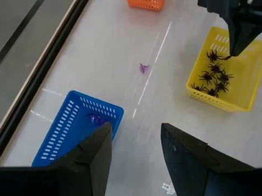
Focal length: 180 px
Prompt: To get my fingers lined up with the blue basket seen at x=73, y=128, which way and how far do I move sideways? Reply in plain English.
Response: The lateral move that lines the hand up with the blue basket seen at x=73, y=128 is 11.0 cm left.

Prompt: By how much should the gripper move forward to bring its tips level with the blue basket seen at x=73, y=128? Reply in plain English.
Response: Looking down the gripper's axis, the fingertips are behind the blue basket seen at x=73, y=128 by 22.6 cm.

